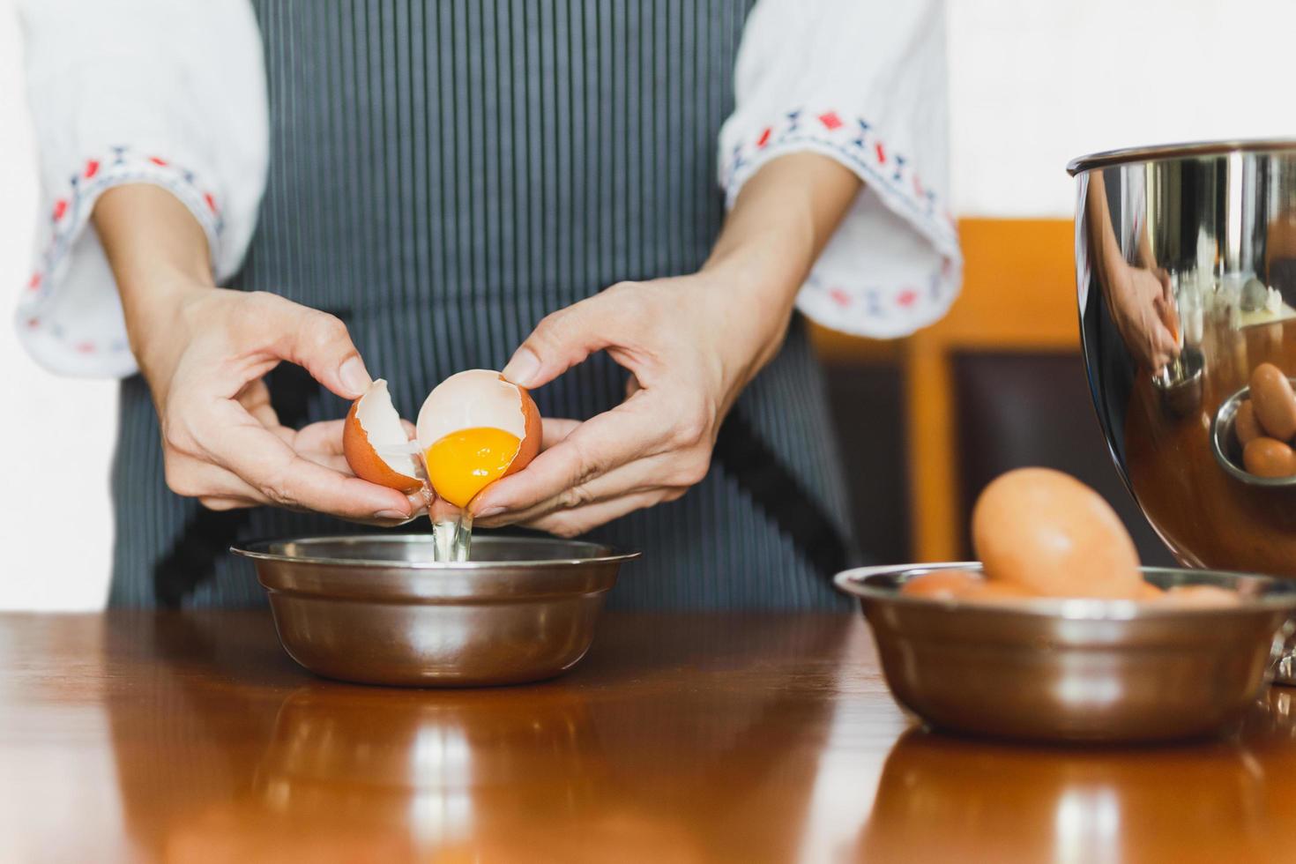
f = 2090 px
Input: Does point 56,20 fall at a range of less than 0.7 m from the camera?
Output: no
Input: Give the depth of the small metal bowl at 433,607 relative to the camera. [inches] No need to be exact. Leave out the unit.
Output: 28
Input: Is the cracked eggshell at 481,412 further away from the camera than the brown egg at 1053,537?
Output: yes
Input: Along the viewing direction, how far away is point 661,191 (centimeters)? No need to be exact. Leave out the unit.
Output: 108
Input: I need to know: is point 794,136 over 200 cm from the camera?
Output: no
